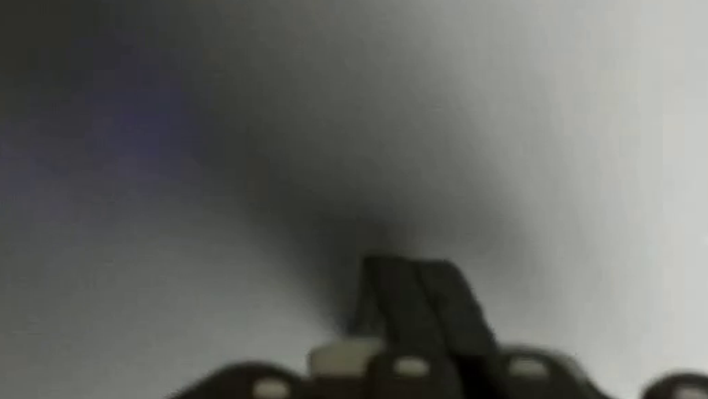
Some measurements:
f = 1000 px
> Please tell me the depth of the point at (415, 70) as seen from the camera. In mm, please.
186
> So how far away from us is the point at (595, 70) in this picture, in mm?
191
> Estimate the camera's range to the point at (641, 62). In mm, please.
193
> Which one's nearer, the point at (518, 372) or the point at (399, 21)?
point at (518, 372)
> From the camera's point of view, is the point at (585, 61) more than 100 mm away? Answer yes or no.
yes
